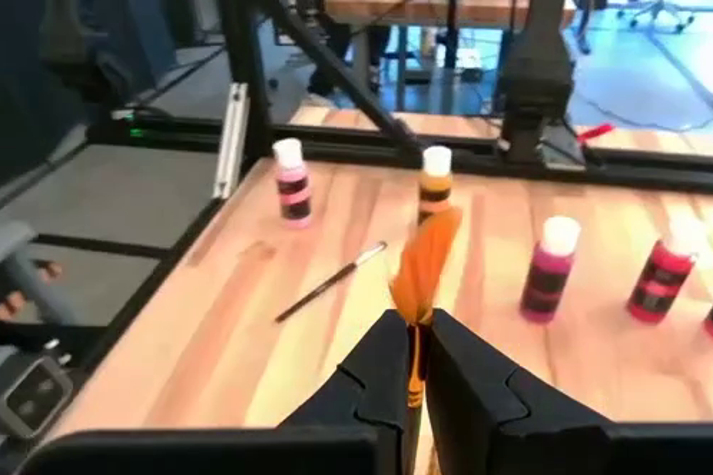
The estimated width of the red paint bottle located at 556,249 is 0.031 m.
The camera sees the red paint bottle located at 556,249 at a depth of 0.373 m.
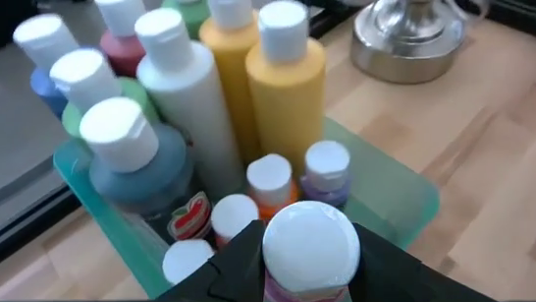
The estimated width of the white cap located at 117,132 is 0.025 m.
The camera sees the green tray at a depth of 0.285 m.
